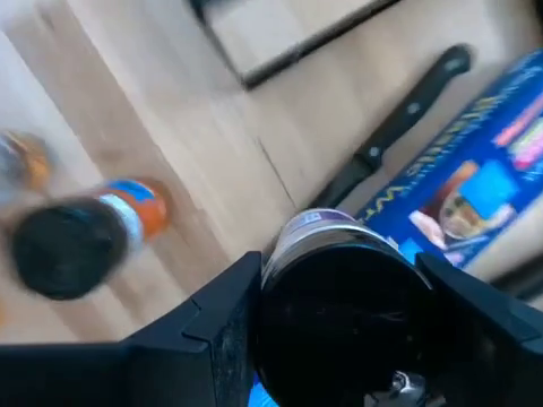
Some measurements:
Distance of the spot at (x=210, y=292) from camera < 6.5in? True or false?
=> True.
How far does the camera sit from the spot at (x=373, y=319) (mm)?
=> Approximately 82mm.
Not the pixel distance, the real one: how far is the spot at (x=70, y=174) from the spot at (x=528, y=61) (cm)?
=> Approximately 31.5cm.
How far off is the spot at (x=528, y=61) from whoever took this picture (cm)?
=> Approximately 22.1cm.
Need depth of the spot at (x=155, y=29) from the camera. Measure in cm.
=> Approximately 24.4cm.
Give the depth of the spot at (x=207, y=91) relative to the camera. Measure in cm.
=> Approximately 25.2cm.
